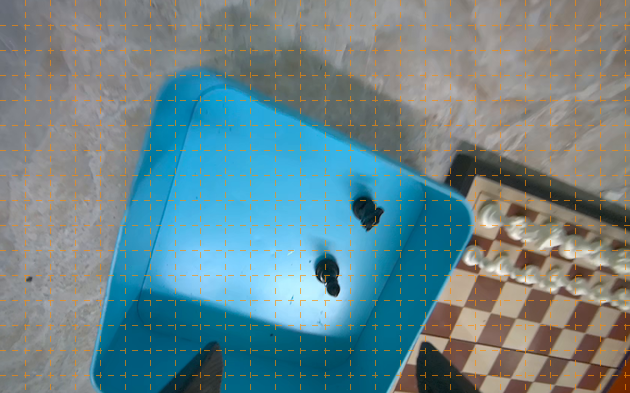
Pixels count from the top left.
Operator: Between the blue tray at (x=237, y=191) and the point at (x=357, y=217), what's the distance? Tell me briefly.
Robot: Close to 9 centimeters.
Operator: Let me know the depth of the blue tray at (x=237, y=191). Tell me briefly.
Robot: Close to 18 centimeters.
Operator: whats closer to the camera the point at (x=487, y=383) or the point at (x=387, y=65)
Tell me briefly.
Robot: The nearer one is the point at (x=387, y=65).
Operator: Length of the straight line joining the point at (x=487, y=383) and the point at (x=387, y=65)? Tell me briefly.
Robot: About 30 centimeters.
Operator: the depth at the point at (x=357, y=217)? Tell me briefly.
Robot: 20 centimeters, roughly.
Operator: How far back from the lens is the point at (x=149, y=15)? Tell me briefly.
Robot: Approximately 16 centimeters.
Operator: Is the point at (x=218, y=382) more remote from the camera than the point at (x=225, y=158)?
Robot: nope
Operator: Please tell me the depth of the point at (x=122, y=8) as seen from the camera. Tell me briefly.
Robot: It's about 16 centimeters away.
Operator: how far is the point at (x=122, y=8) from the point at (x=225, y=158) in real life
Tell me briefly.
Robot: It's about 10 centimeters.
